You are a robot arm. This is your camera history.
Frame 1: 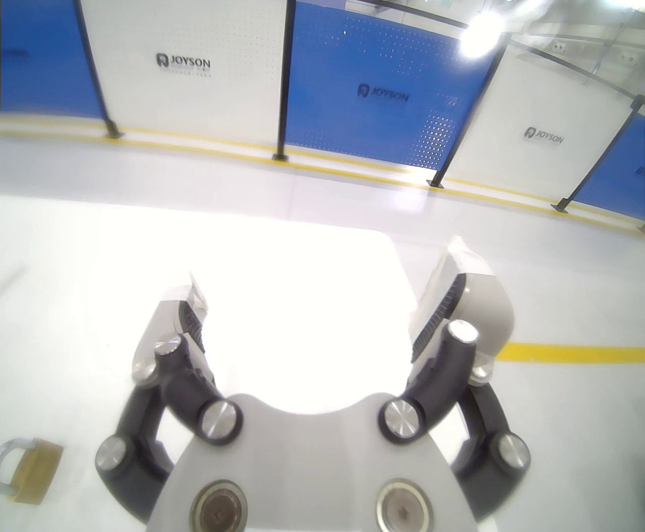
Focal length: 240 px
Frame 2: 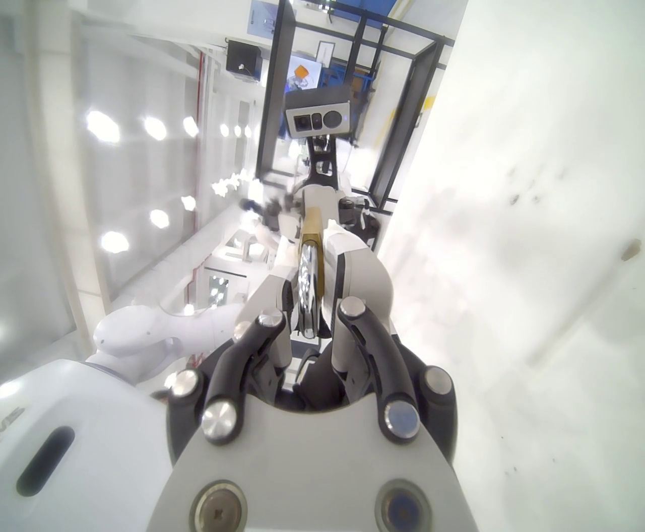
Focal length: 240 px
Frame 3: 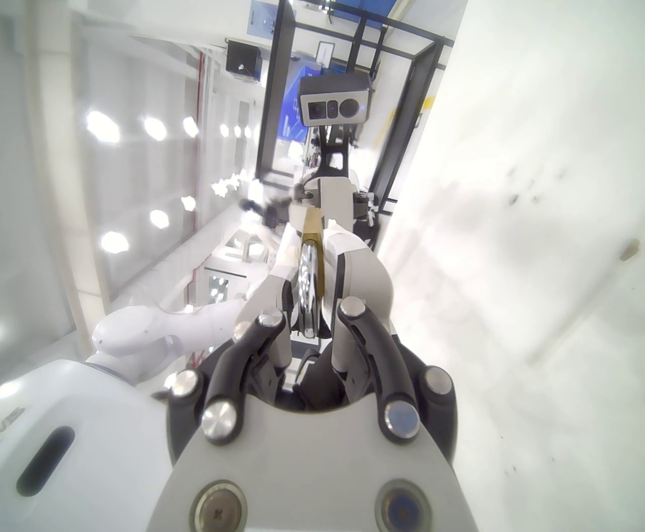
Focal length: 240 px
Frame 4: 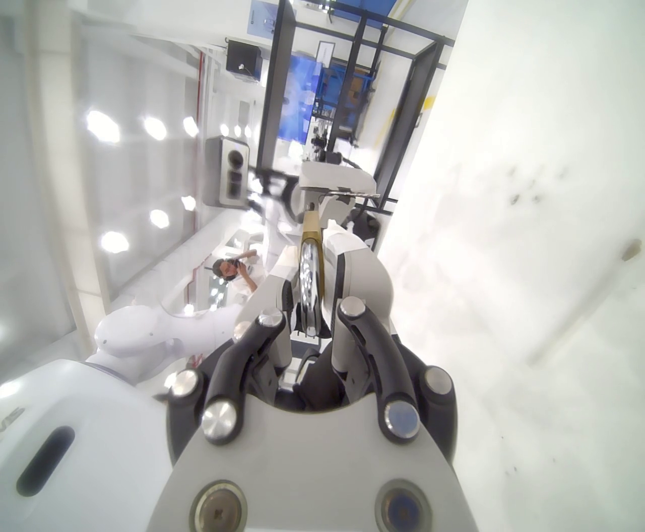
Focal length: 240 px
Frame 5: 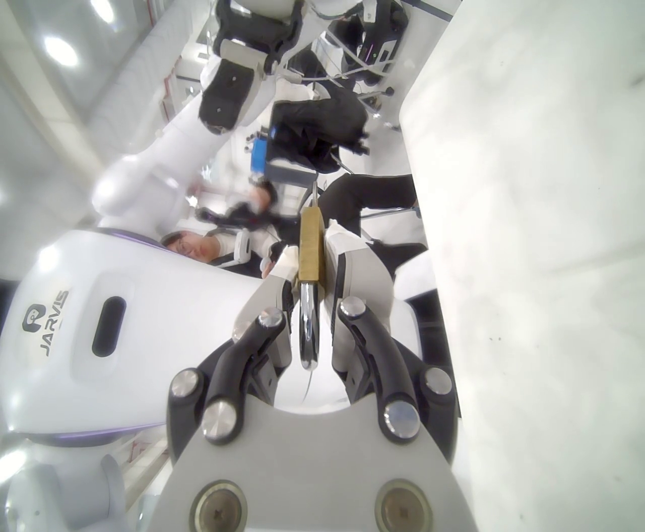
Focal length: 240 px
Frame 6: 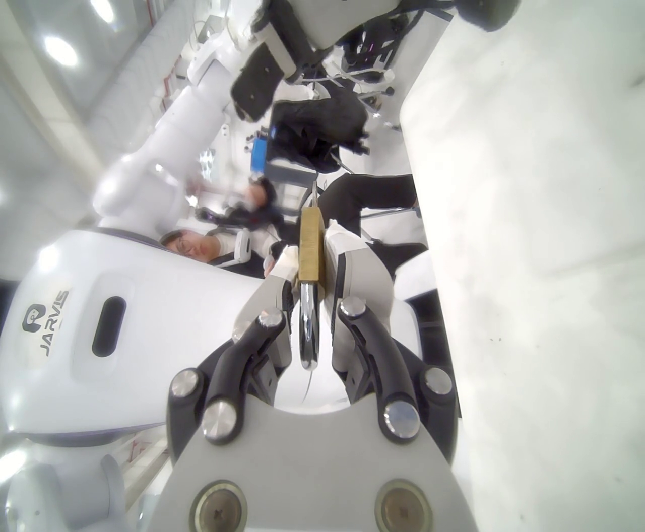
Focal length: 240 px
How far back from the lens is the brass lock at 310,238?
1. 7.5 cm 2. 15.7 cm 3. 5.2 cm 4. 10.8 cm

4

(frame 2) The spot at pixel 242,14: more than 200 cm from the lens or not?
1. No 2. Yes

2

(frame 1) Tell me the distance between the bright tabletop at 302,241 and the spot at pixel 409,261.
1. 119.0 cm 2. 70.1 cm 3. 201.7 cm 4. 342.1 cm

1

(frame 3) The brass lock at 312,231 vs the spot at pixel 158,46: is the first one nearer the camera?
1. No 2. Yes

2

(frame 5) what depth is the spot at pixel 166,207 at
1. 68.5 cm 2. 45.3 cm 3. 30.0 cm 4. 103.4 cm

2

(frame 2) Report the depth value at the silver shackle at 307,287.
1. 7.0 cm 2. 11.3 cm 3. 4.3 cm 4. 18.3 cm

2

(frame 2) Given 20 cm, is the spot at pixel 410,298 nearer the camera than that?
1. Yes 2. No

2

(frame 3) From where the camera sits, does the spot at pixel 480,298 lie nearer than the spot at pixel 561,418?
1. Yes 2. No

2

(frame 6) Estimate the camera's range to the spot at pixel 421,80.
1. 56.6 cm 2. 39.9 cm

2

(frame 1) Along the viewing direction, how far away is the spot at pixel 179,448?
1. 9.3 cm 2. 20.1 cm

2

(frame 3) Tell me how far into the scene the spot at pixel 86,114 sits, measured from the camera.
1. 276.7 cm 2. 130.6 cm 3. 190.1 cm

1

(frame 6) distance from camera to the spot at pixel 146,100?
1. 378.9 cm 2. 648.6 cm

1

